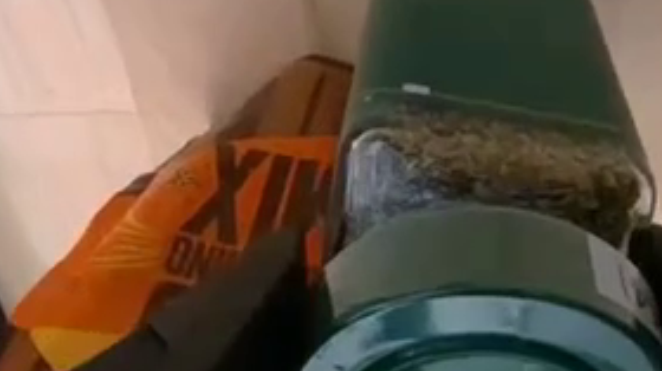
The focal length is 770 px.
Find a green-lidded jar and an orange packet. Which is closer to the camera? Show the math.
Green-lidded jar: pixel (483, 246), depth ~ 8.0 cm
Orange packet: pixel (171, 258), depth ~ 13.3 cm
Compare the depths: 8.0 < 13.3
Closer to the camera: green-lidded jar
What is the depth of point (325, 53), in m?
0.181
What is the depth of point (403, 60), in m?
0.110
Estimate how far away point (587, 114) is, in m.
0.105
